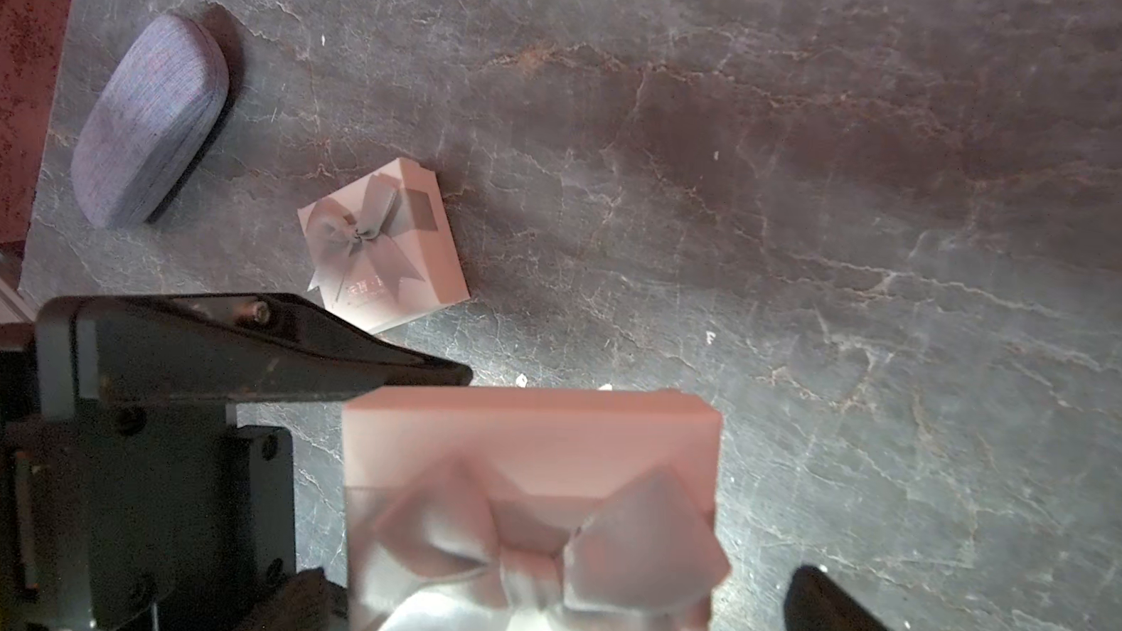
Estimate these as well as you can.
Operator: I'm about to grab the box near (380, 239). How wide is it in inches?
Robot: 3.0
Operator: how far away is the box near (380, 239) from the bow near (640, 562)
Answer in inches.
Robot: 8.4
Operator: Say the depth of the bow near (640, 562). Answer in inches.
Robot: 3.3
